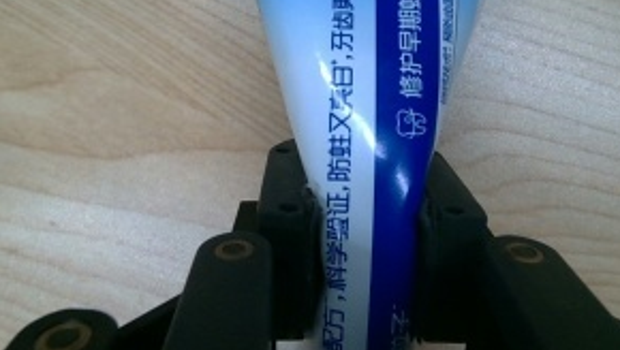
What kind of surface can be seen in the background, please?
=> The background is a light surface with a wood grain pattern.
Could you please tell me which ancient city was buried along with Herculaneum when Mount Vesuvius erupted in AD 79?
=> Pompeii was buried along with Herculaneum in that eruption.
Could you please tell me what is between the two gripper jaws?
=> A blue and white tube with Chinese writing on it is between the gripper jaws.
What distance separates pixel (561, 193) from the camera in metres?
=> 0.11 m
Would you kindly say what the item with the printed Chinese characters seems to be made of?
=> It seems to be made of soft, shiny plastic.
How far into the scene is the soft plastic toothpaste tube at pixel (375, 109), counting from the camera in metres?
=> 0.07 m
